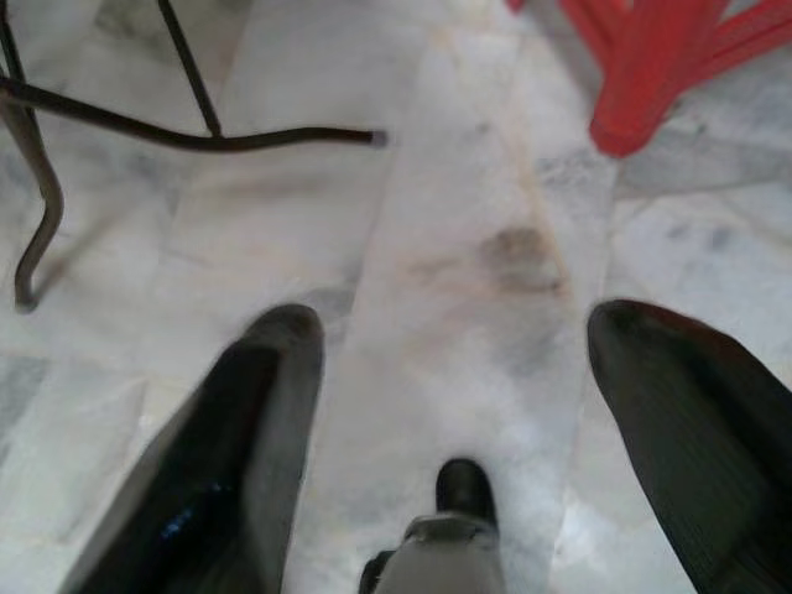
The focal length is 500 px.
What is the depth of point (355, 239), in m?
0.687
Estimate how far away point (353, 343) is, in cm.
65.1
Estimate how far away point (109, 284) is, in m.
0.751
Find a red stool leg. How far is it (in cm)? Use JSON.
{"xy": [666, 34], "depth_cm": 45.3}
